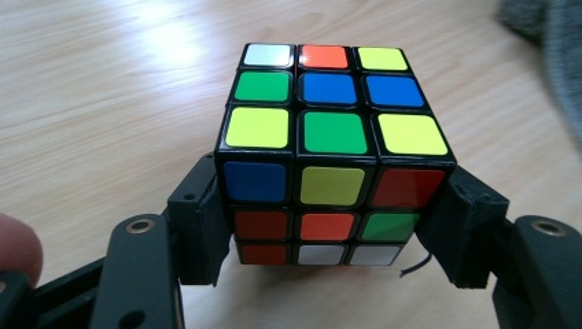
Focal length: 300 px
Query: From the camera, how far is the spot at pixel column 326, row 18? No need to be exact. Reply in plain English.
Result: It's roughly 0.22 metres from the lens.
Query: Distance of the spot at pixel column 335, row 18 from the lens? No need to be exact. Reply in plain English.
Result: Approximately 0.22 metres.
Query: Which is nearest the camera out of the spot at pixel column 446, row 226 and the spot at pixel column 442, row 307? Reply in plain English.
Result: The spot at pixel column 446, row 226.
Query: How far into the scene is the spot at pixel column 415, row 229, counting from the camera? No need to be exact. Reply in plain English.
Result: It's about 0.09 metres away.
